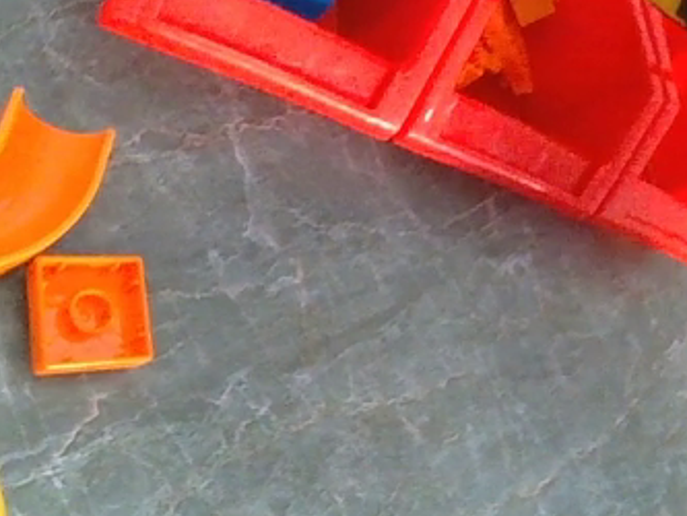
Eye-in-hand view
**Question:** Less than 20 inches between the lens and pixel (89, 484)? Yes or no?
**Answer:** yes

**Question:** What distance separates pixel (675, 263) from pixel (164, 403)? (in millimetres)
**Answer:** About 337 millimetres, straight-line.

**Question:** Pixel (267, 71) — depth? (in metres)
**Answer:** Its depth is about 0.281 metres.

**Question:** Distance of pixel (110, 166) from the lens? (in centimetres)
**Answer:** Its depth is about 27.0 centimetres.

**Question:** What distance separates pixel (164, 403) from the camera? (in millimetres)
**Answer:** That's 256 millimetres.

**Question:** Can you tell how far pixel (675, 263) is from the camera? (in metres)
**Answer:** Looks like 0.475 metres.

